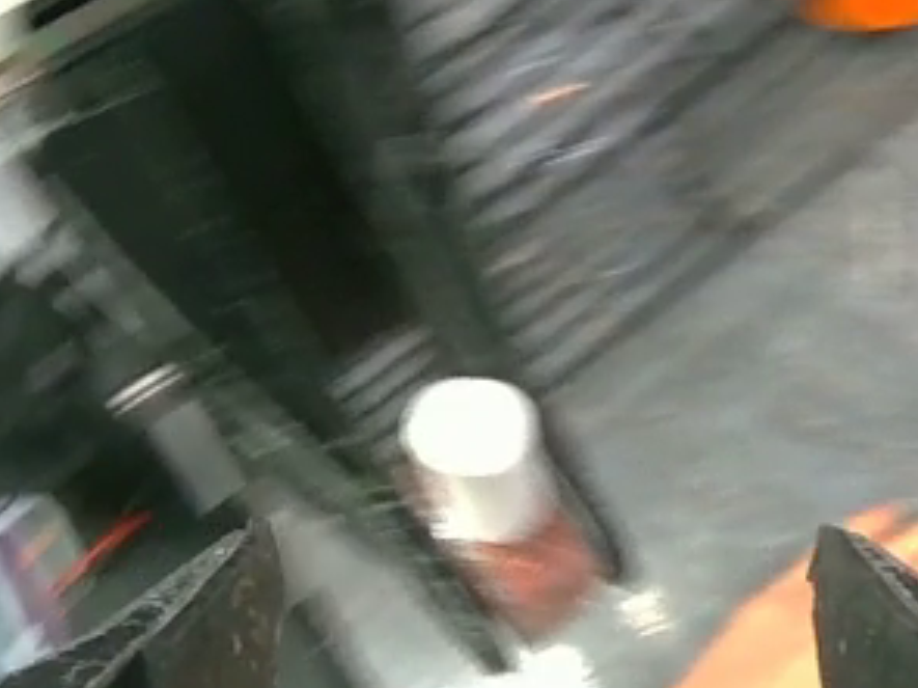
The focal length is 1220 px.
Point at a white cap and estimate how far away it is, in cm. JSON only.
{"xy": [468, 431], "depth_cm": 18.0}
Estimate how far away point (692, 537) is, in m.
0.534
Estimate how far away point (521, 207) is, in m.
0.612
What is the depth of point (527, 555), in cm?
20.5
